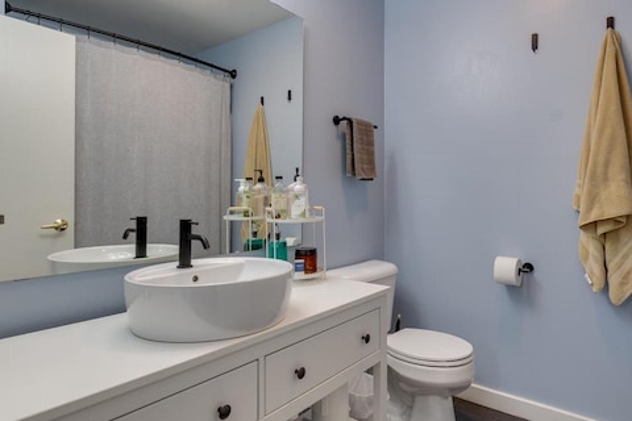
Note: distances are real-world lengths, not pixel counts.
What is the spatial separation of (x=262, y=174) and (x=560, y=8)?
1634 millimetres

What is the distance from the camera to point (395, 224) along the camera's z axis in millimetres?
2445

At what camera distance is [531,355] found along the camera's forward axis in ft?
6.42

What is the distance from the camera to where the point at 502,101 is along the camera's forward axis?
6.54 ft

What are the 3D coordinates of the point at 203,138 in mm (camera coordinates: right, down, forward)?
(-421, -275, 1540)

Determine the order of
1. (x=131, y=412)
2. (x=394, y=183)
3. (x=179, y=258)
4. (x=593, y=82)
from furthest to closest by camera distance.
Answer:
(x=394, y=183)
(x=593, y=82)
(x=179, y=258)
(x=131, y=412)

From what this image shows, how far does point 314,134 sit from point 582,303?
59.9 inches

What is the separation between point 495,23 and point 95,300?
7.15 ft

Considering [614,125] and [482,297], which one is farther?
[482,297]

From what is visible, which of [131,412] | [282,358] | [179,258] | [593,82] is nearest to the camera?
[131,412]

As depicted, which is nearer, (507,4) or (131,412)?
(131,412)

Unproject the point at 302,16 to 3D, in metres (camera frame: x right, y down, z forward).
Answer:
(-0.06, -0.93, 1.88)

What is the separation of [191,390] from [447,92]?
1.96 metres

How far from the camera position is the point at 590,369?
5.86 feet

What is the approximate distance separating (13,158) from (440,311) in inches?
80.3

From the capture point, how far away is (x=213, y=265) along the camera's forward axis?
1.36 meters

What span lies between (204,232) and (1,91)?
72cm

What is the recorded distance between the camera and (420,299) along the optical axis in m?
2.35

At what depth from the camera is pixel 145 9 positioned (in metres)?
1.41

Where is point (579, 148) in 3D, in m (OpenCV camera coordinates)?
(1.24, -0.29, 1.75)

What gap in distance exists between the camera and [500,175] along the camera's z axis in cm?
201

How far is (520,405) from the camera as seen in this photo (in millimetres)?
1988

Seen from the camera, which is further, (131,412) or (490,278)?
(490,278)
